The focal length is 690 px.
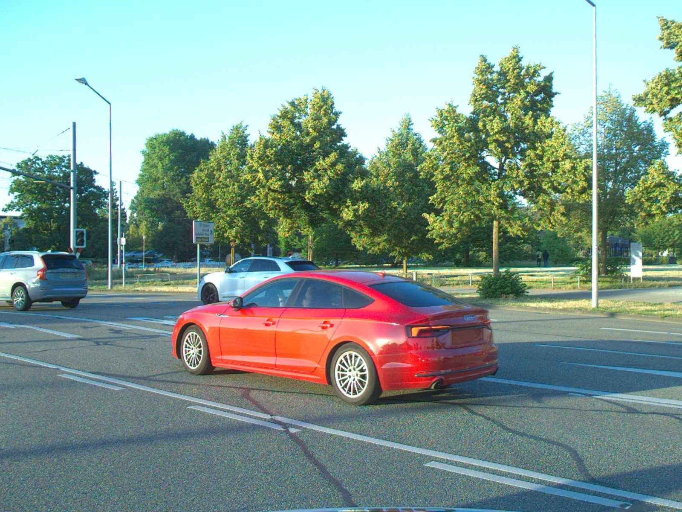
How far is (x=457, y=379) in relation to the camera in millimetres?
6681

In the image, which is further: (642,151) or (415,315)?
(642,151)

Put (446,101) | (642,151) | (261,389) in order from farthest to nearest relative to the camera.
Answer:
(642,151) > (446,101) > (261,389)

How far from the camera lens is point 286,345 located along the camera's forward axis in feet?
26.5

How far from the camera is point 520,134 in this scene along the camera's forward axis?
25.6 m

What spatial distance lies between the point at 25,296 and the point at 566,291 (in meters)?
21.5

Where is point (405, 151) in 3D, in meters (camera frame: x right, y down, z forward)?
(3.64, -5.66, 38.97)

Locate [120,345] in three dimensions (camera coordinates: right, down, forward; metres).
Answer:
(-3.92, 1.52, 12.41)

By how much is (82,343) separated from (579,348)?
9082 millimetres

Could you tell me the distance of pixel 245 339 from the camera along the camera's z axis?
8.56 m

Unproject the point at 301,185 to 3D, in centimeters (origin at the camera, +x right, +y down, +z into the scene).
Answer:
(-183, -315, 3252)

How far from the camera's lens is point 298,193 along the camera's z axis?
107 feet

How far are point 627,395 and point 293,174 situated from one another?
2624cm

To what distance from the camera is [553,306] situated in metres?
22.6

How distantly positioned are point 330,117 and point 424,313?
1070 inches

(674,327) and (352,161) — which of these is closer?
(674,327)

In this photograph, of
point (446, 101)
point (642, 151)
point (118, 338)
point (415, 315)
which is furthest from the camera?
point (642, 151)

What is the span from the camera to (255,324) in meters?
8.42

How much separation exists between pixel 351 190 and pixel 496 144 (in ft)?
30.3

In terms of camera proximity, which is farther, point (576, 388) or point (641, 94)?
point (641, 94)

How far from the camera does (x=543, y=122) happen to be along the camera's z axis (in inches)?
994

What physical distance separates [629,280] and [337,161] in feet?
50.0

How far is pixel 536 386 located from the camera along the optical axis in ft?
28.2
